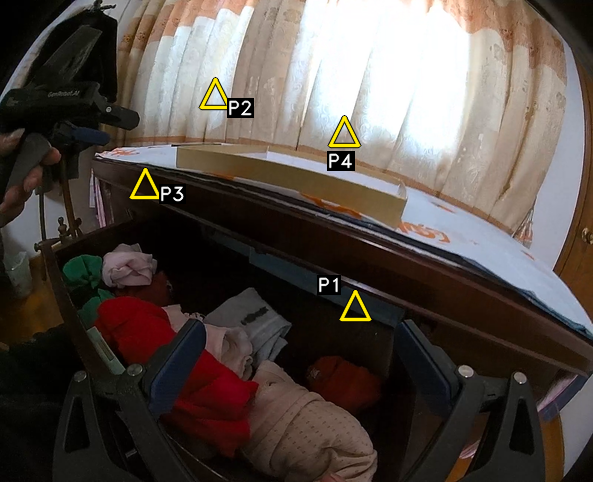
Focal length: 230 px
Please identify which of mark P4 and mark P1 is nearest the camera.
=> Mark P1.
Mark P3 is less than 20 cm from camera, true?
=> No.
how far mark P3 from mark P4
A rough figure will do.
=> 61 cm.
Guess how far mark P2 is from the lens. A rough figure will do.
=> 73 cm.
